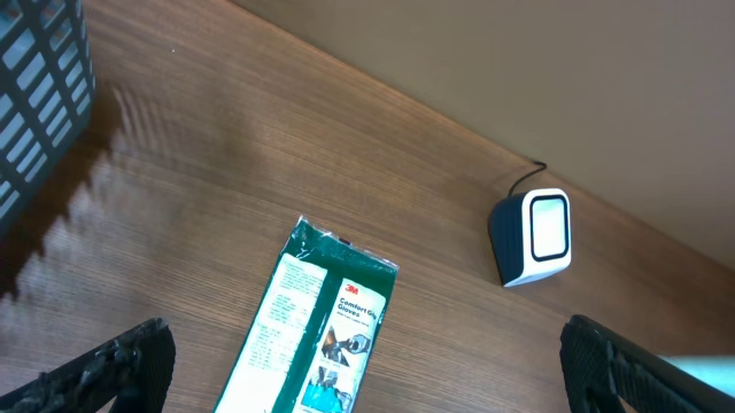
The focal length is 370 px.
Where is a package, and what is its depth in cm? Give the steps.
Position in the image: (296, 373)
Endpoints: (256, 313), (368, 360)
Size in pixels = √((368 - 256)² + (360 - 313)²) = 121 px
Physical size ≈ 13.0 cm
Depth = focal length · physical size / size in pixels = 370 · 13.0 / 121 = 39.8 cm
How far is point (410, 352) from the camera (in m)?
0.43
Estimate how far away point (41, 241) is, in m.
0.33
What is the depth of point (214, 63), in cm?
46.0
